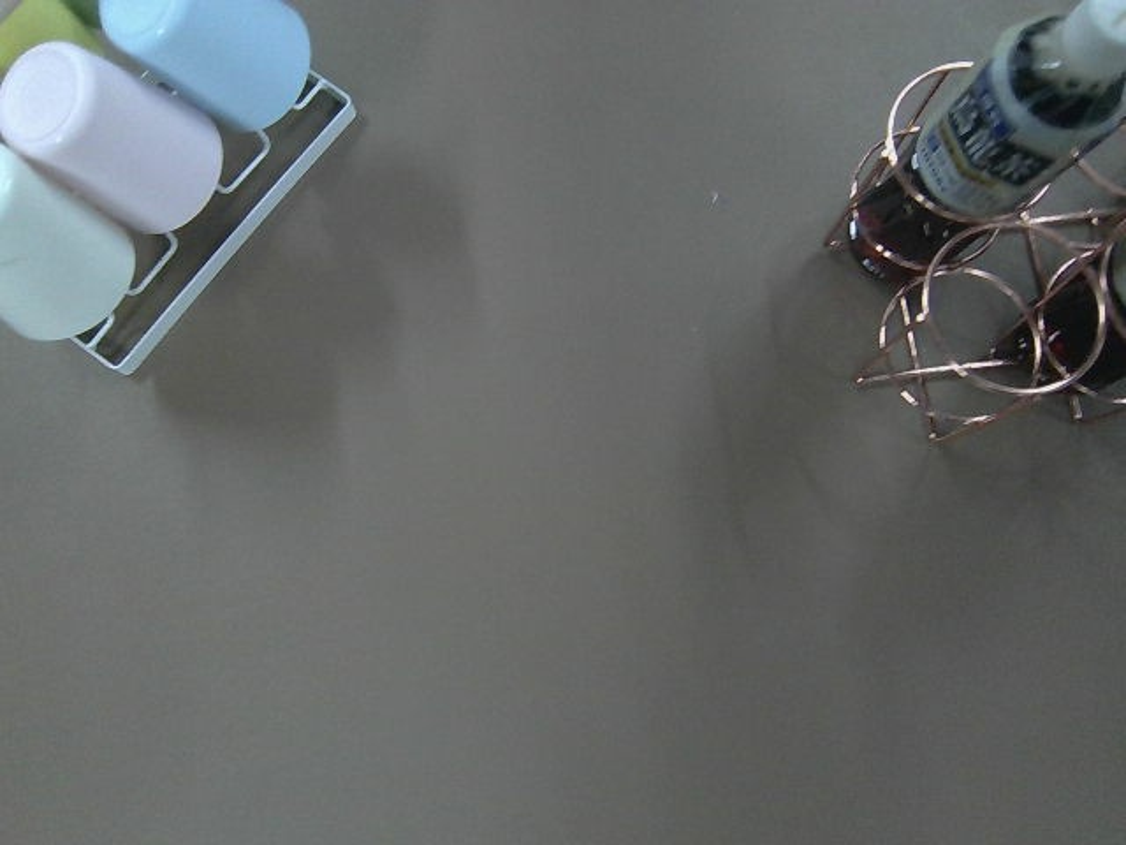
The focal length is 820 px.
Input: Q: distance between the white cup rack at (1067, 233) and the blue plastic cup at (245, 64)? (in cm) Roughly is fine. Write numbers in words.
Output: fifty centimetres
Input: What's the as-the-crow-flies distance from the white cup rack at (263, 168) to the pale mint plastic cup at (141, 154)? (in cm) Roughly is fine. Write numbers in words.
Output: fourteen centimetres
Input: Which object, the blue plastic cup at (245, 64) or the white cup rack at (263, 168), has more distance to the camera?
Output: the white cup rack
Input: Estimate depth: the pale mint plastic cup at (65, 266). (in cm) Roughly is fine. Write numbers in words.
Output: forty centimetres
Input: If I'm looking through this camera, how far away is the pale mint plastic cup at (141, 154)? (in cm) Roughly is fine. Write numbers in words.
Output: forty-one centimetres
